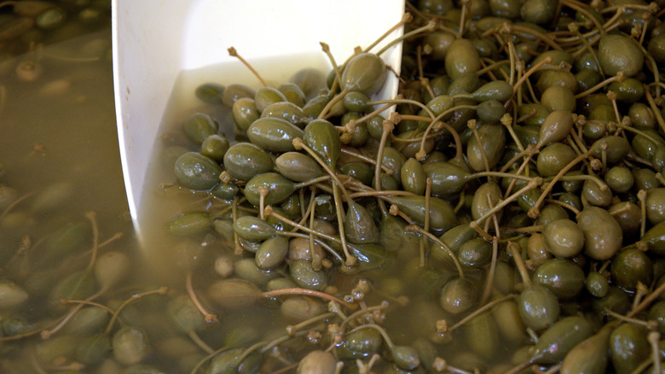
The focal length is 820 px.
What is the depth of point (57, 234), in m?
0.29
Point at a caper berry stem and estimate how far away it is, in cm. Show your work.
Location: (308, 294)
Opposite edges: (258, 294), (356, 304)
Size in the image = √((356 - 258)² + (304 - 294)²) = 99 px
True size ≈ 3.2 cm
Depth = focal length · true size / size in the image = 820 · 3.2 / 99 = 26.5 cm
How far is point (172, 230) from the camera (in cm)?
28.9
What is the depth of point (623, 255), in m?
0.26
